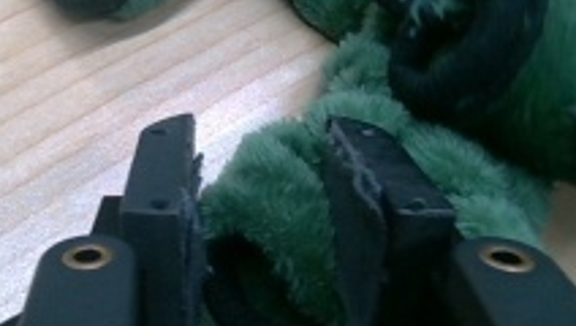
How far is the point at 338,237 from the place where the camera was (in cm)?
8.9

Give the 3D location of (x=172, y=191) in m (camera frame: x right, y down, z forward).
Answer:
(-0.015, 0.004, 0.075)

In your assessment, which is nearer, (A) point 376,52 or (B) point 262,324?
(B) point 262,324

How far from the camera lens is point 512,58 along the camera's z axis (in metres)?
0.106

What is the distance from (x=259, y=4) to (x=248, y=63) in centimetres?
2.1

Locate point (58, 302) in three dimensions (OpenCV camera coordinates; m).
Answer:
(-0.024, 0.015, 0.060)

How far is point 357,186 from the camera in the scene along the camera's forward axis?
8.3 centimetres

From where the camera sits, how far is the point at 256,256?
0.313 ft

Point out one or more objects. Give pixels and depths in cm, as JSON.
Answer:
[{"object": "green cuff", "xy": [278, 240], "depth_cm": 9.1}]

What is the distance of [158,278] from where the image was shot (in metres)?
0.072

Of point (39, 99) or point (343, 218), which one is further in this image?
point (39, 99)

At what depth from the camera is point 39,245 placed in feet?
0.324

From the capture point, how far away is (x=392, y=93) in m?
0.104

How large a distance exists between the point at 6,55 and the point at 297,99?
0.064 m

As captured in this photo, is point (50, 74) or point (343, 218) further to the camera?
point (50, 74)

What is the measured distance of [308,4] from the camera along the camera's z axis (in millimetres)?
150
